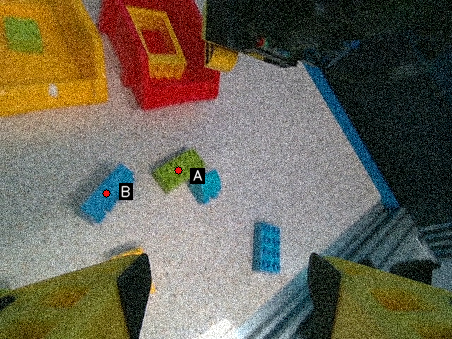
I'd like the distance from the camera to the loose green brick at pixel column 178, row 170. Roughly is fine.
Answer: The loose green brick at pixel column 178, row 170 appears at a camera distance of 34 cm.
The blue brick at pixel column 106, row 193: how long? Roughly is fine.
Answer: Physically, the blue brick at pixel column 106, row 193 is about 6 cm in length.
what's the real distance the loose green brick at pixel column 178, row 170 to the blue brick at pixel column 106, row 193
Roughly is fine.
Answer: A straight line from the loose green brick at pixel column 178, row 170 to the blue brick at pixel column 106, row 193 would be 9 cm long.
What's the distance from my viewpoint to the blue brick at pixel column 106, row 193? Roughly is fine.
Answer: The blue brick at pixel column 106, row 193 appears at a camera distance of 28 cm.
